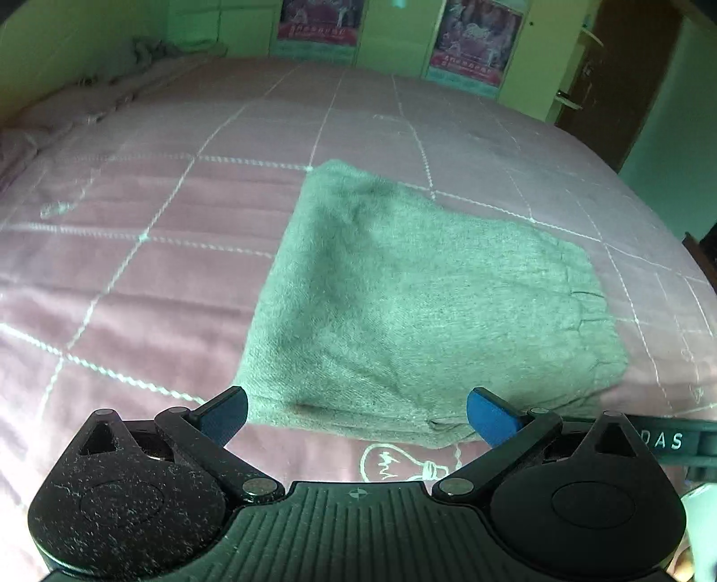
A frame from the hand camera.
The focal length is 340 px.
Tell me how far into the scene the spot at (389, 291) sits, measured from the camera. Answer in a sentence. From the lens, the spot at (389, 291) is about 10.0 in away.
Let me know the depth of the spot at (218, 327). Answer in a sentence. The camera sees the spot at (218, 327) at a depth of 9.2 in.
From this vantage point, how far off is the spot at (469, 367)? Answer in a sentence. The estimated depth of the spot at (469, 367) from the camera is 8.4 in.
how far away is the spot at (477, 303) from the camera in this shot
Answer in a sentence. The spot at (477, 303) lies at roughly 9.7 in from the camera.
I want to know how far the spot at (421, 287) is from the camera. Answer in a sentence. Seen from the camera, the spot at (421, 287) lies at a depth of 10.1 in.
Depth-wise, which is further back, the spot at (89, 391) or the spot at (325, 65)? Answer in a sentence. Of the spot at (89, 391) and the spot at (325, 65), the one farther from the camera is the spot at (325, 65).
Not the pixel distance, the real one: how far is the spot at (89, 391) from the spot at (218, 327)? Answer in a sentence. The Euclidean distance from the spot at (89, 391) to the spot at (218, 327) measures 4.5 in.
